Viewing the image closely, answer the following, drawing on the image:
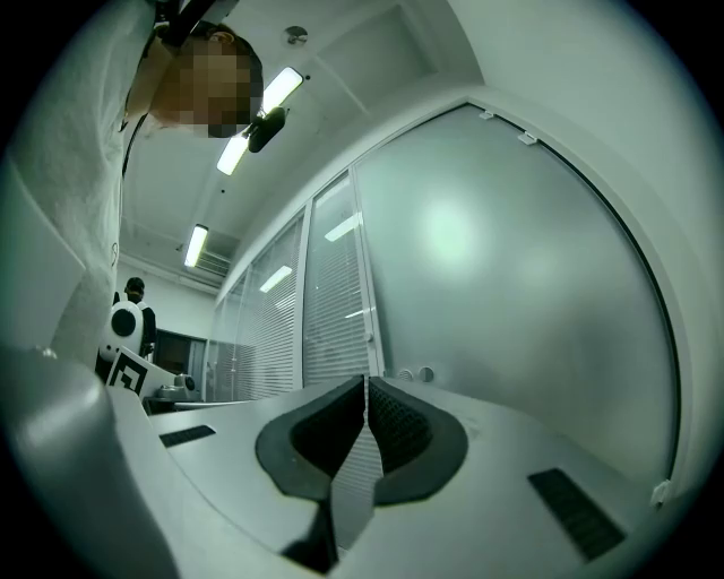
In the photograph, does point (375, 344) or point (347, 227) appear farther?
point (347, 227)

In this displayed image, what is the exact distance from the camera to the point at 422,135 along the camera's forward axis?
0.730m

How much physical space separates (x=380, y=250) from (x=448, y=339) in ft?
1.362

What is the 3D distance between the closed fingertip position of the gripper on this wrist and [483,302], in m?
0.436

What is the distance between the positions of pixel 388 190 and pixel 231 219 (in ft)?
10.754

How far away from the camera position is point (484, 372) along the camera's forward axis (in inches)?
13.52

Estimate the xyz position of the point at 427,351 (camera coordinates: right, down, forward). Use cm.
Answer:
(18.2, 17.6, 45.2)

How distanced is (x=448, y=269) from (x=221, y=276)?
14.544 ft

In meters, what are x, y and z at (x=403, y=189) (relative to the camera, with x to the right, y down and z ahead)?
(0.181, -0.451, 0.693)

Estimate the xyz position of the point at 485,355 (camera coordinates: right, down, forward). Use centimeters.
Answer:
(30.5, 16.5, 35.5)

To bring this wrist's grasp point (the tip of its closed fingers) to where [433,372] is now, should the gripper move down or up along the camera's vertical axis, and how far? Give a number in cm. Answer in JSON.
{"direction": "down", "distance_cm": 17.6}

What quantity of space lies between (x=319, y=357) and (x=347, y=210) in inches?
30.14

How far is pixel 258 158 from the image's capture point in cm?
184.5

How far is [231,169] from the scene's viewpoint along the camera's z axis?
1188 millimetres

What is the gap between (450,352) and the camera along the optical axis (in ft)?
1.351

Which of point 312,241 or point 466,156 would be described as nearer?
point 466,156

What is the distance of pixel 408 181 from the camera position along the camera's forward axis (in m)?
0.687

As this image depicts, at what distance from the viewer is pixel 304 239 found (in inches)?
42.60

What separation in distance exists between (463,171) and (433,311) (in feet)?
1.837

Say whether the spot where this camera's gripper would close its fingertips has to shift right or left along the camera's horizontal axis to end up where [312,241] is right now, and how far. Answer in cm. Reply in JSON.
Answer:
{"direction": "left", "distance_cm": 31.1}

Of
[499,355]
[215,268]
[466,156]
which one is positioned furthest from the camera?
[215,268]

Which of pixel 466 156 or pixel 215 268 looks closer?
pixel 466 156

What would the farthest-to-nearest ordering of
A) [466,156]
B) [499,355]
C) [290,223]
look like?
[290,223] > [466,156] > [499,355]

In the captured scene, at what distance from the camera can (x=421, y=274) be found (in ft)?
1.751

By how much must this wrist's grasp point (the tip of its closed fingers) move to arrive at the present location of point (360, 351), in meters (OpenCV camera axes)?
(-0.003, 0.164, 0.471)

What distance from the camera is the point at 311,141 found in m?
1.803

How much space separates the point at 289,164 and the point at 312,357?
261.7 centimetres
